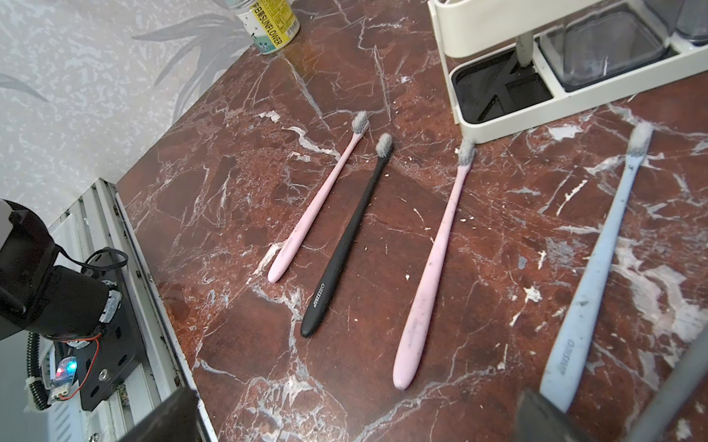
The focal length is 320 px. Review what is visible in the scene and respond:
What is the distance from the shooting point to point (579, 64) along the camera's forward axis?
9.69 inches

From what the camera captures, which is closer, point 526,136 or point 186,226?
point 526,136

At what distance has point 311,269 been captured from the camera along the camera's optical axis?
28.8 centimetres

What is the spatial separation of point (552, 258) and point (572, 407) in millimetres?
79

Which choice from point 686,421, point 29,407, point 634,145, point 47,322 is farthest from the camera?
point 29,407

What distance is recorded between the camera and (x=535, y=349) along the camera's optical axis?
190 mm

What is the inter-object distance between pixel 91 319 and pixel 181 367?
0.409 feet

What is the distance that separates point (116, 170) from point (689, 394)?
76.3cm

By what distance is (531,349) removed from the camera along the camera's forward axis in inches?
7.52

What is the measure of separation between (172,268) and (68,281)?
3.56 inches

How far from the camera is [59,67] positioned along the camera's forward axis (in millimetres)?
496

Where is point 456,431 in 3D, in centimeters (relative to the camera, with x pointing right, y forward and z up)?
(5.9, 18.7, -11.2)

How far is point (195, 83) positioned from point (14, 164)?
1.001ft

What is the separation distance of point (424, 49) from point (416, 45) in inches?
0.59

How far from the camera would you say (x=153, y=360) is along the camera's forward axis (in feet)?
1.03

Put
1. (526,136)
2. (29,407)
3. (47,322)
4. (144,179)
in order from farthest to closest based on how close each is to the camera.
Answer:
(144,179) → (29,407) → (47,322) → (526,136)

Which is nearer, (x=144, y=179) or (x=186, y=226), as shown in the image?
(x=186, y=226)

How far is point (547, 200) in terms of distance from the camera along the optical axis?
0.23m

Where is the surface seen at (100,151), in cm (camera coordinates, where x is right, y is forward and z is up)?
(-45.0, 57.2, 11.5)

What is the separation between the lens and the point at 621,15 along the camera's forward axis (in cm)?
24.3

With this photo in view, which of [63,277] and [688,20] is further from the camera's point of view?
[63,277]

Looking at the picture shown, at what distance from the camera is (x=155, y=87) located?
1.914 ft

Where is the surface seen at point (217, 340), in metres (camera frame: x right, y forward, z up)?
(-0.123, 0.293, -0.100)
